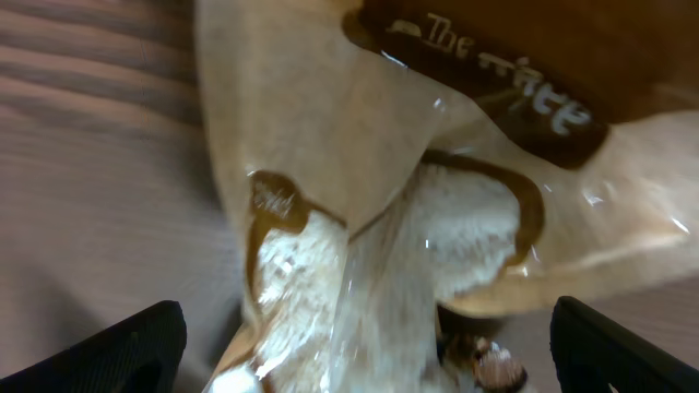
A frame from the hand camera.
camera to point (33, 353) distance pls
15.2 centimeters
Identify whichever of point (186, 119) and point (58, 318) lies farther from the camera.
Point (58, 318)
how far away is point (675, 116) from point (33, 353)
26.8 centimeters
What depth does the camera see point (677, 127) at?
12.0 centimeters
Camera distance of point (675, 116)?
11.9 centimeters
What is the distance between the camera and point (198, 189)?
12.7 centimeters
